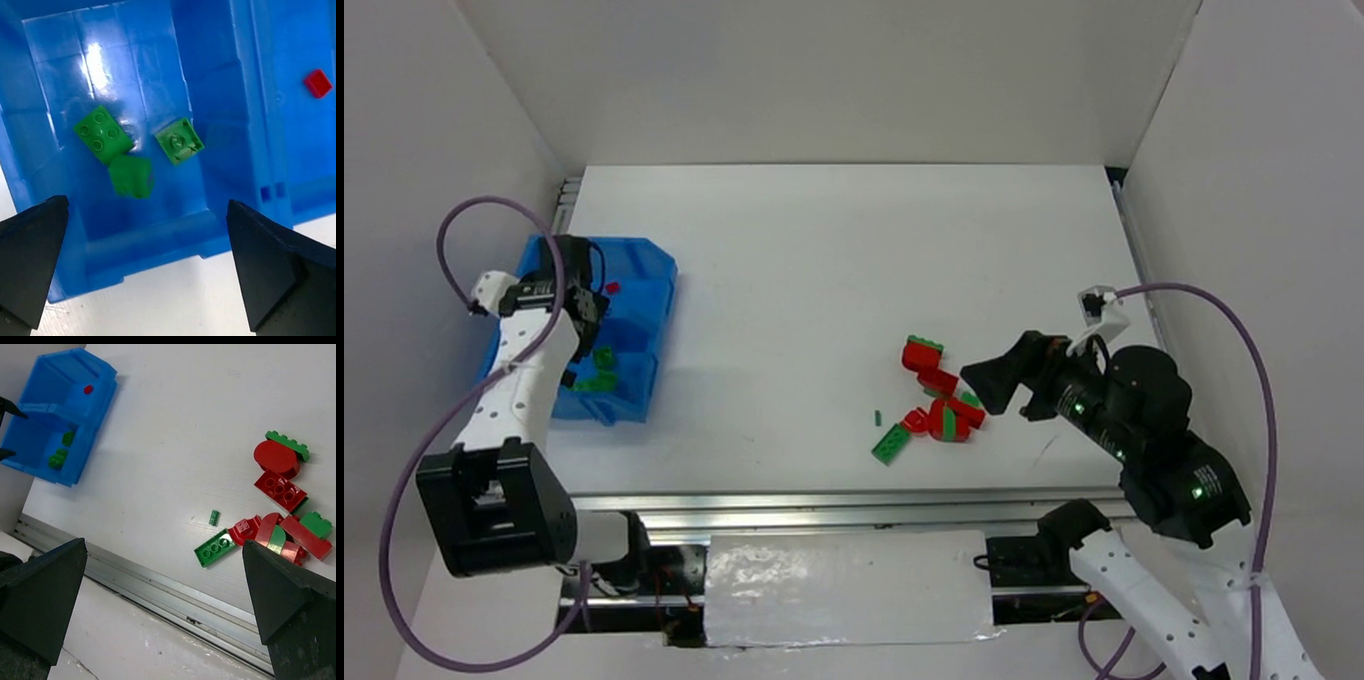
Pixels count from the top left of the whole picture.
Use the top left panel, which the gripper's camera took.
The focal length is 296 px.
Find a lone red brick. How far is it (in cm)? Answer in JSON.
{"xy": [318, 83], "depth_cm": 28.6}
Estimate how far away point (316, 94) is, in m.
0.29
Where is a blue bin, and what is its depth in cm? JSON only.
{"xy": [270, 139], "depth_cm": 17.7}
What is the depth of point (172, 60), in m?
0.26
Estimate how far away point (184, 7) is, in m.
0.23
